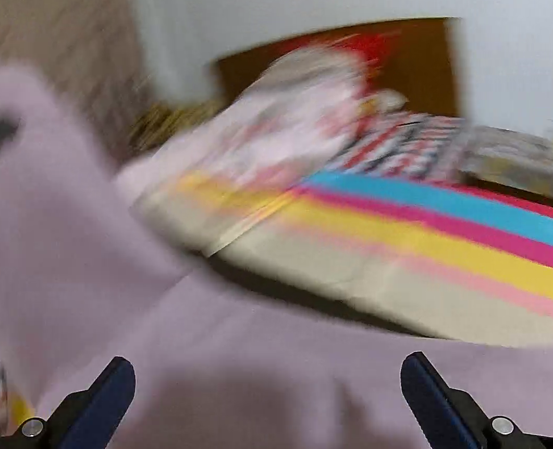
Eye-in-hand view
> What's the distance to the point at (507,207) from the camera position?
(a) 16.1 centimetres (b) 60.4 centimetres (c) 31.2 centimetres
c
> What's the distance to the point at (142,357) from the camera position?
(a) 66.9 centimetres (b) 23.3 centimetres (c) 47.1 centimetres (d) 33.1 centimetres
b
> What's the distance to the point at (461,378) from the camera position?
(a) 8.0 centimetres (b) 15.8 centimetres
b
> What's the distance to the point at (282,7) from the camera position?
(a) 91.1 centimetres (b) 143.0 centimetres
b
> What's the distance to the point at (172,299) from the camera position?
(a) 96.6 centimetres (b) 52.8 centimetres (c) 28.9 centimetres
c
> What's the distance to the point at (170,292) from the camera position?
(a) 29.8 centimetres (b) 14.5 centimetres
a
